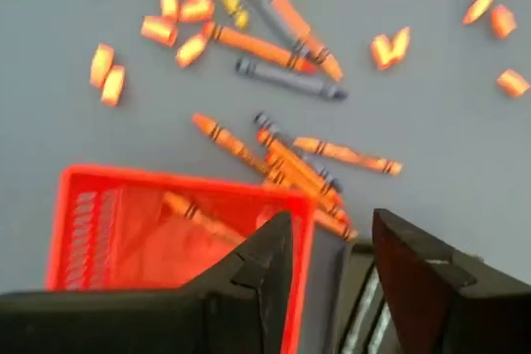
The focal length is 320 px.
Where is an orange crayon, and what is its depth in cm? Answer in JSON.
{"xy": [225, 34], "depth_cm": 23.9}
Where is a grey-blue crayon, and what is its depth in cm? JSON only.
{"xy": [313, 85], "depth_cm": 25.6}
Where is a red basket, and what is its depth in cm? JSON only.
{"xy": [89, 252], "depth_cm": 21.3}
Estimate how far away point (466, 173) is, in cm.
29.0
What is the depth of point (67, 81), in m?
0.228
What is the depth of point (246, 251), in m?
0.076
